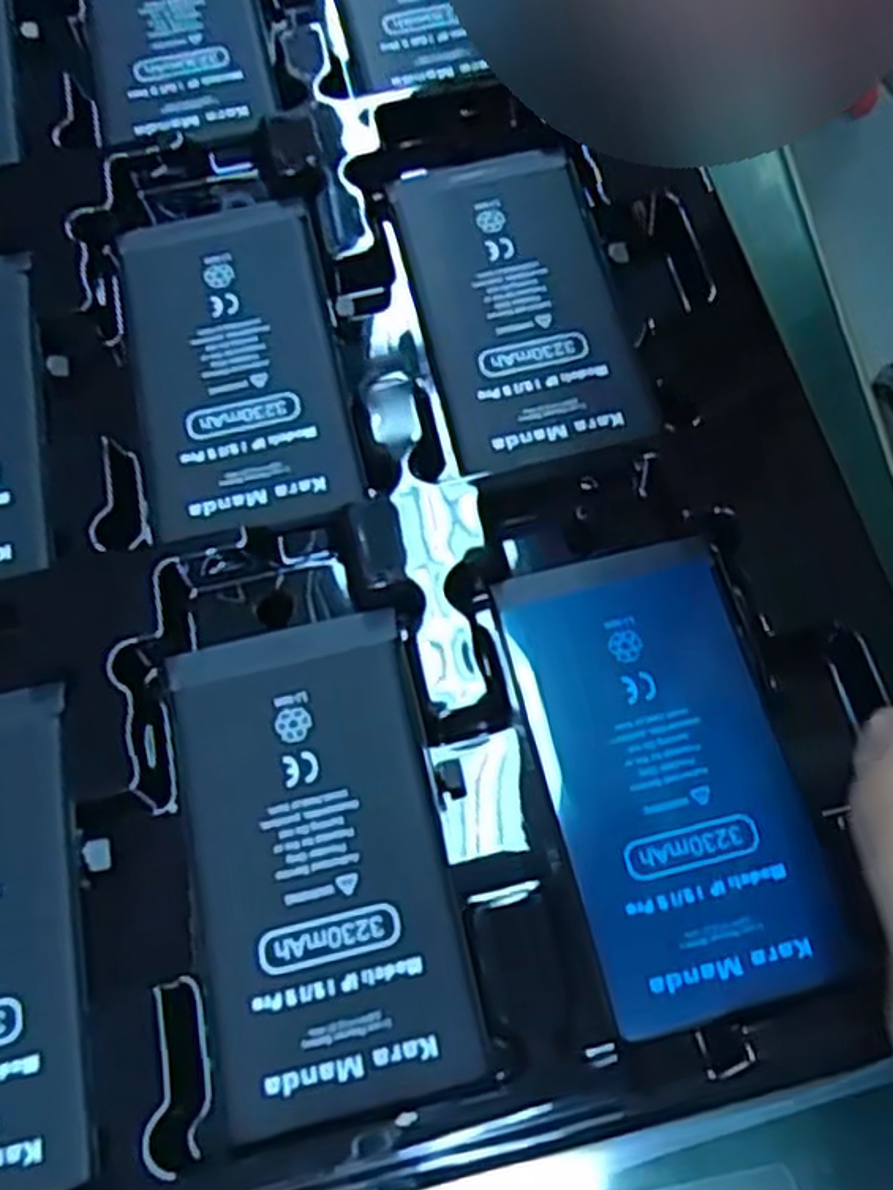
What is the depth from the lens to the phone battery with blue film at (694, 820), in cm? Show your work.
Opposite edges: (607, 555), (743, 1011)
Actual size parallel to the image plane ≈ 8.4 cm
Size in pixels = √((743 - 607)² + (1011 - 555)²) = 476 px
Focal length ≈ 1020 px
Depth = focal length · actual size / size in pixels = 1020 · 8.4 / 476 = 18.0 cm
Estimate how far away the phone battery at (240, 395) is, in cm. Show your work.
Opposite edges: (206, 215), (262, 527)
Actual size parallel to the image plane ≈ 6.8 cm
Size in pixels = √((262 - 206)² + (527 - 215)²) = 317 px
Depth = focal length · actual size / size in pixels = 1020 · 6.8 / 317 = 21.9 cm
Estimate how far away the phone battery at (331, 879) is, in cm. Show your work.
Opposite edges: (260, 634), (362, 1114)
Actual size parallel to the image plane ≈ 8.5 cm
Size in pixels = √((362 - 260)² + (1114 - 634)²) = 491 px
Depth = focal length · actual size / size in pixels = 1020 · 8.5 / 491 = 17.7 cm
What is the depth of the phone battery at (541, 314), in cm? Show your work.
Opposite edges: (484, 160), (562, 460)
Actual size parallel to the image plane ≈ 6.8 cm
Size in pixels = √((562 - 484)² + (460 - 160)²) = 310 px
Depth = focal length · actual size / size in pixels = 1020 · 6.8 / 310 = 22.4 cm
